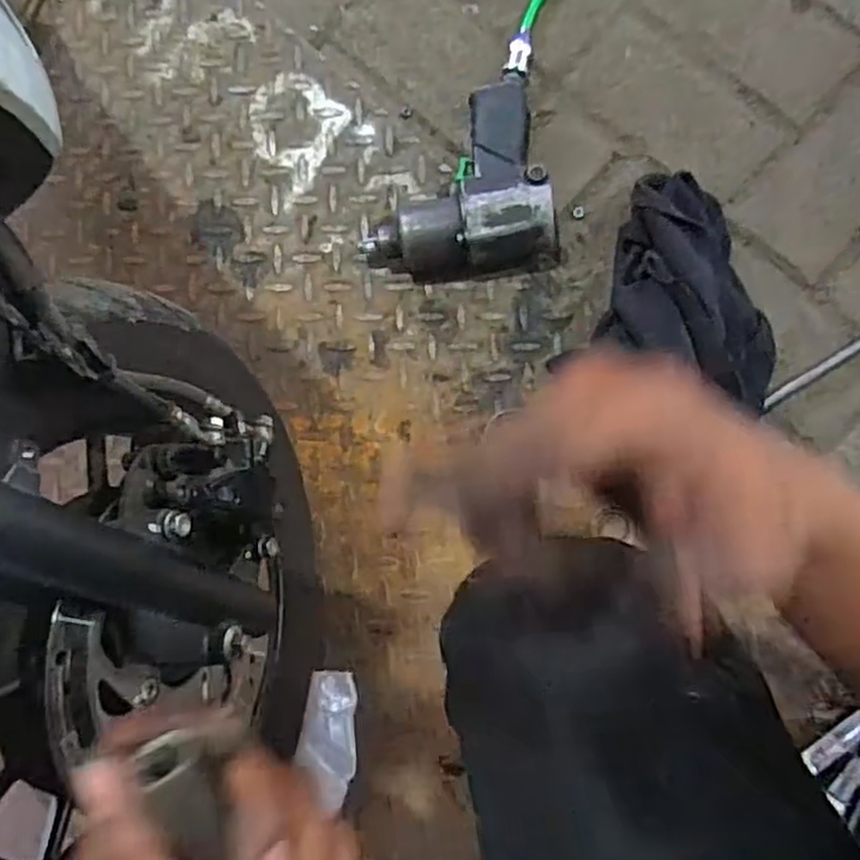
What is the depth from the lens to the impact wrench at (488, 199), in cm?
67.8
